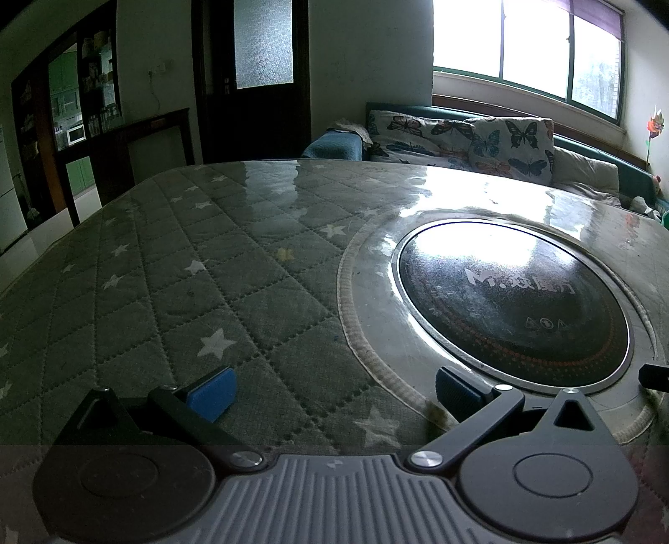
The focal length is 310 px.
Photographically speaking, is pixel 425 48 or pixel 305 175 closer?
pixel 305 175

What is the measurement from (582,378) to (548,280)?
0.120 meters

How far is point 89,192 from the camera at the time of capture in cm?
286.4

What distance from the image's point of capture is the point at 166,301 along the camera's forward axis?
8.99 inches

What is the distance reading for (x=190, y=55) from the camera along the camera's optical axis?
1617 mm

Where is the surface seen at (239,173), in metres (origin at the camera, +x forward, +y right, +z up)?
(0.512, -0.172, 0.218)

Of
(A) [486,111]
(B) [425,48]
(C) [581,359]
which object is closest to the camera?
(C) [581,359]

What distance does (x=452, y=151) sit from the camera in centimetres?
159.3

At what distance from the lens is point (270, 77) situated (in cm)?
204.3

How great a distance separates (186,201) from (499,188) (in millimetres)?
494

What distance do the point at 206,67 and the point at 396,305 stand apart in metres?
2.533

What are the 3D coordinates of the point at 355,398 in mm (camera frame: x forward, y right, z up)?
(161, 11, -55)

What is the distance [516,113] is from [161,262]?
253.3 cm

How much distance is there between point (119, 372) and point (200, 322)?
71mm

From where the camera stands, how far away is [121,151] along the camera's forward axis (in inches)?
57.11

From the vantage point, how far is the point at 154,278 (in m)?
0.255

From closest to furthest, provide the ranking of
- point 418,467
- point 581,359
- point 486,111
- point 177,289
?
point 418,467 < point 581,359 < point 177,289 < point 486,111

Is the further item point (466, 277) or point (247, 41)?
point (247, 41)

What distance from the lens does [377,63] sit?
5.170ft

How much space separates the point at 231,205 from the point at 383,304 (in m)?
0.269

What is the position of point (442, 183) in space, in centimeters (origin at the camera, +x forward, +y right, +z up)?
(44.2, 16.6, 17.2)

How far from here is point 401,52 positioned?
58.90 inches

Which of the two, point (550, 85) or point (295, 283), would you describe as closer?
point (295, 283)
